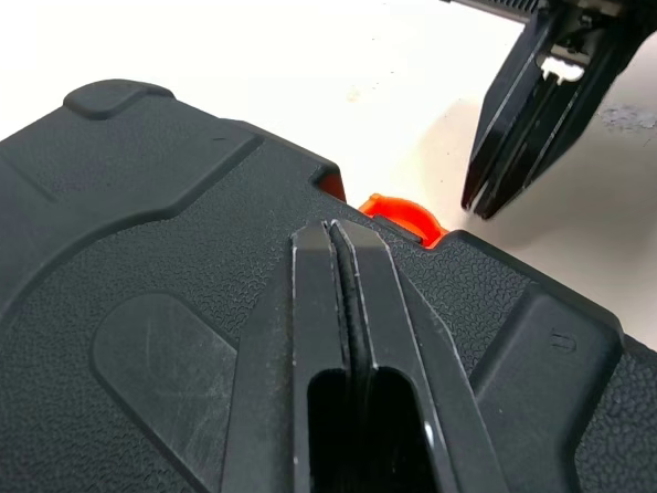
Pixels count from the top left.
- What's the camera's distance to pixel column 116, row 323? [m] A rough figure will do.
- 0.11 meters
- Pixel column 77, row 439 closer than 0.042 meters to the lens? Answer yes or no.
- no
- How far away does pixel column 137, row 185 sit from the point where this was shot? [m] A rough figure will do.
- 0.14 meters
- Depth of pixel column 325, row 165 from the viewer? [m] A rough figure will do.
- 0.15 meters
